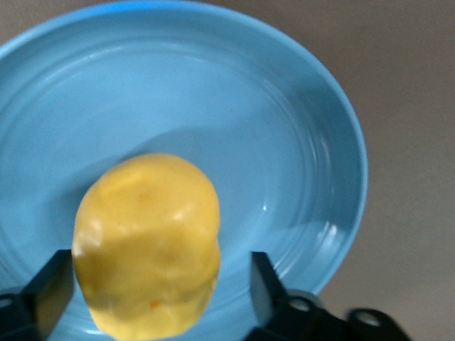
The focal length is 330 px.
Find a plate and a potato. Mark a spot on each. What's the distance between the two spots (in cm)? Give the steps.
Plate: at (168, 81), depth ≈ 14.3 cm
Potato: at (146, 241), depth ≈ 12.3 cm
Offset across the image ≈ 6.4 cm
Depth offset = 14.3 - 12.3 = 2.0 cm
Distance = sqrt(offset across the image^2 + depth offset^2) = sqrt(6.4^2 + 2.0^2) = 6.7 cm
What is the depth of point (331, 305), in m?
0.226
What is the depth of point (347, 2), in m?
0.143
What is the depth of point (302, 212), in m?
0.175
